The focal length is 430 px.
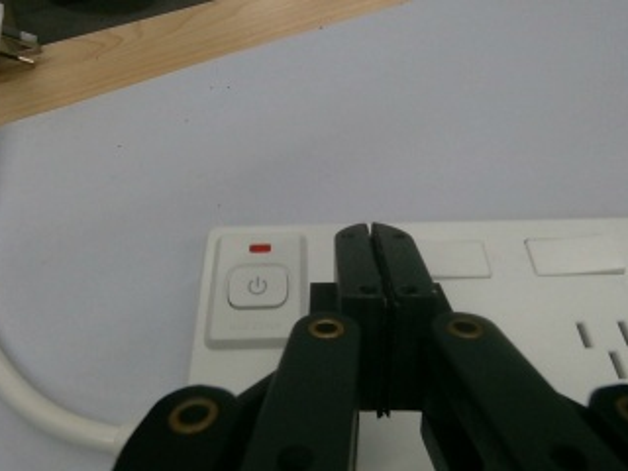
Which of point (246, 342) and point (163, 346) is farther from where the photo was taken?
point (163, 346)

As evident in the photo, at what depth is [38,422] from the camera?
0.129 meters

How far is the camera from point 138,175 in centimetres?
19.0

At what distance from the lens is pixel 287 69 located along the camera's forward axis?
0.229 metres

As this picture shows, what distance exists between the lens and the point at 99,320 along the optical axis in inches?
6.02

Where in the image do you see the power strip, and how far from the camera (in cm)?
[597, 305], 12.7 cm

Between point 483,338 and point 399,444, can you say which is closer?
point 483,338

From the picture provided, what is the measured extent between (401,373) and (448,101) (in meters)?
0.174

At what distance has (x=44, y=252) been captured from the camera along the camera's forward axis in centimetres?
16.9

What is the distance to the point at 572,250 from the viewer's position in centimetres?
13.7

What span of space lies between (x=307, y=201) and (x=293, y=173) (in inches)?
0.64

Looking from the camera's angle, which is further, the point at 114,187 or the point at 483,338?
the point at 114,187

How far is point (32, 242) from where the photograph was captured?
0.171m

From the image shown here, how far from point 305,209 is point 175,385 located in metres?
0.083

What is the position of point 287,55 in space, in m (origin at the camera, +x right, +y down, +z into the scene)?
(-0.014, -0.099, 0.235)

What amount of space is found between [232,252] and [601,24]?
0.873 ft

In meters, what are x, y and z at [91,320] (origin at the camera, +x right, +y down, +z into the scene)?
(-0.079, 0.030, 0.153)

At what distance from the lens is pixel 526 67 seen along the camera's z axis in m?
0.229
